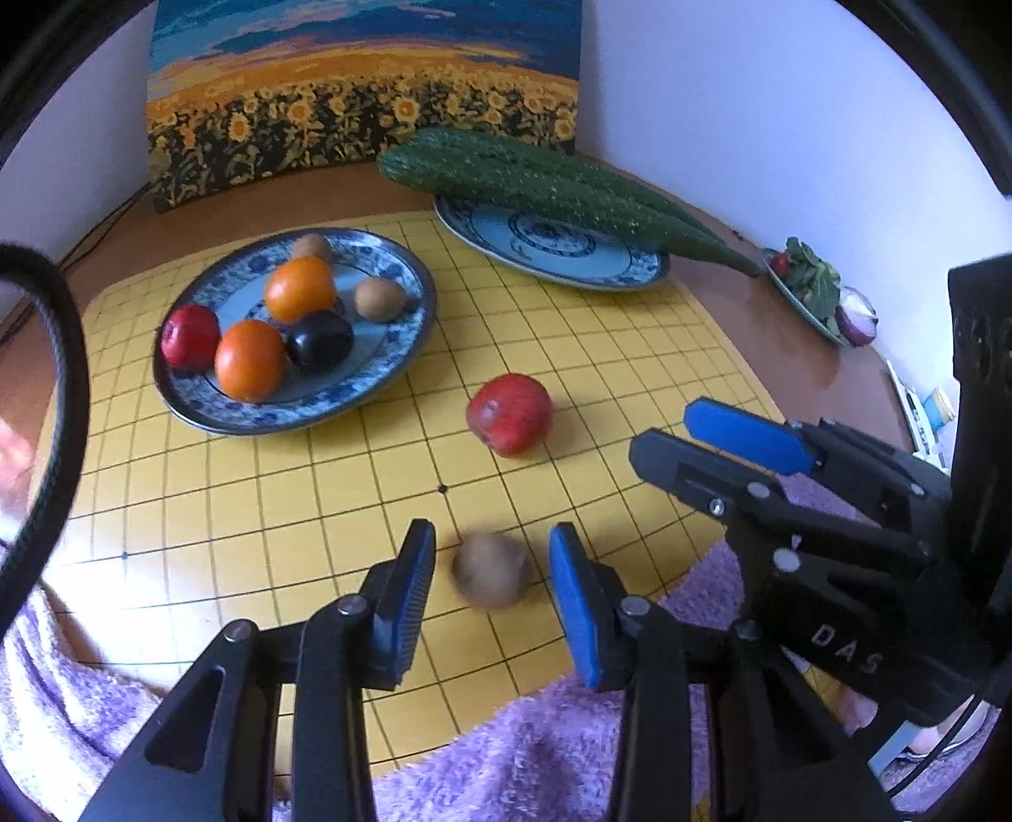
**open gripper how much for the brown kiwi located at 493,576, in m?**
0.028 m

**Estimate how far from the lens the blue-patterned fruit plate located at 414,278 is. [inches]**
7.4 in

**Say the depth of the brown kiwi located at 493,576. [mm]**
116 mm

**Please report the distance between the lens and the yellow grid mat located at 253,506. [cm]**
12.6 cm

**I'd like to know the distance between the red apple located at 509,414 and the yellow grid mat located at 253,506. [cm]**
10.3 cm

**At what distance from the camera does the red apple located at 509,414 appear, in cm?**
13.6 cm

